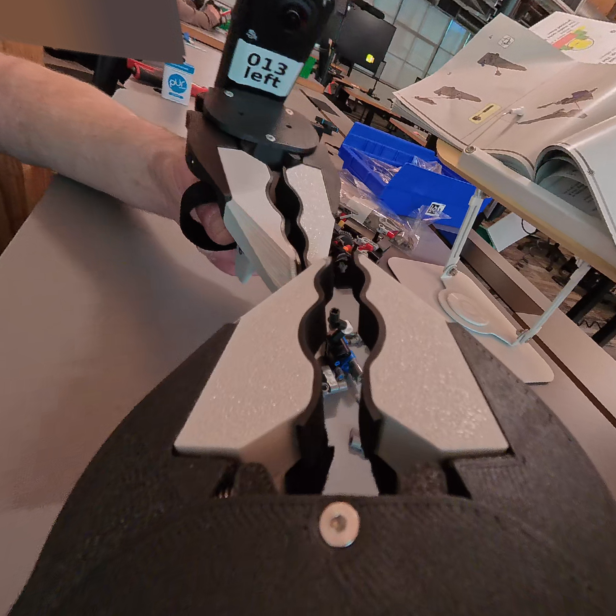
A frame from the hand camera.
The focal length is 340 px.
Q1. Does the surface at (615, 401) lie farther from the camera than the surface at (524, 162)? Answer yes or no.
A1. Yes

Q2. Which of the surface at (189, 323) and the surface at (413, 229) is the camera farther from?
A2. The surface at (413, 229)

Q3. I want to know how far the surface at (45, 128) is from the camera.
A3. 31.1 cm

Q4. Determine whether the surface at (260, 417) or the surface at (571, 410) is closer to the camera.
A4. The surface at (260, 417)

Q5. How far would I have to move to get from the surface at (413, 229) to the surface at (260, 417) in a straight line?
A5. 55.0 cm

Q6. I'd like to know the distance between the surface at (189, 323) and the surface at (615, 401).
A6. 52.2 cm

